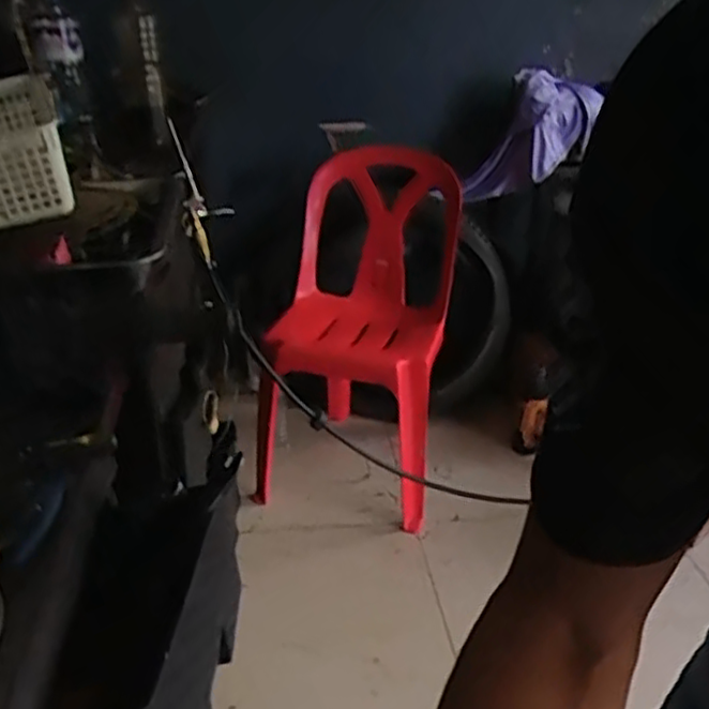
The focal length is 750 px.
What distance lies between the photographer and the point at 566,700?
36.3cm

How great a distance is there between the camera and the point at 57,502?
48.0 centimetres

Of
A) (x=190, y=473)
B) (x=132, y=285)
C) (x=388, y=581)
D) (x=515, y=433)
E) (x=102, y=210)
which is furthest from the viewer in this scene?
(x=515, y=433)

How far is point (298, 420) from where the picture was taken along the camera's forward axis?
210.3 cm

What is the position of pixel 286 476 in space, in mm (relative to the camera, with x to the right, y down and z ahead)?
(-177, 316, 1954)

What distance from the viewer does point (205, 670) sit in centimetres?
58.4

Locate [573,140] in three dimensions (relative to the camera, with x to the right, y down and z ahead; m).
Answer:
(0.574, -0.560, 1.972)

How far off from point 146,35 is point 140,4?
0.061 m

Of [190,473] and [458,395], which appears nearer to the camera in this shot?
[190,473]

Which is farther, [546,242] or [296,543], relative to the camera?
[546,242]

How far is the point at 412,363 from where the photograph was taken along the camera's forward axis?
1635mm

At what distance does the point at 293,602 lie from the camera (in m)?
1.529

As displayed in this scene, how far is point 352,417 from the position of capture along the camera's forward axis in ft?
7.018

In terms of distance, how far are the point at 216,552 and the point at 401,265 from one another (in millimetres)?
1335

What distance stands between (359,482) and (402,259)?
1.910ft

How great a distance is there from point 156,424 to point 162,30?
87.9cm

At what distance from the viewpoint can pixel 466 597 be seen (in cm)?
159.7

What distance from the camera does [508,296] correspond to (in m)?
2.045

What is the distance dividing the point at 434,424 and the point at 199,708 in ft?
4.760

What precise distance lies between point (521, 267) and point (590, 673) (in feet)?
5.760

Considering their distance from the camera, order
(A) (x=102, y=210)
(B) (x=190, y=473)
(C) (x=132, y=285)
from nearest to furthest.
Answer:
(C) (x=132, y=285), (A) (x=102, y=210), (B) (x=190, y=473)

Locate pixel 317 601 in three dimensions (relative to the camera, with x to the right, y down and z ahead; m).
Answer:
(-0.076, 0.505, 1.537)

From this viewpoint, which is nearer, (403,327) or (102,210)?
(102,210)
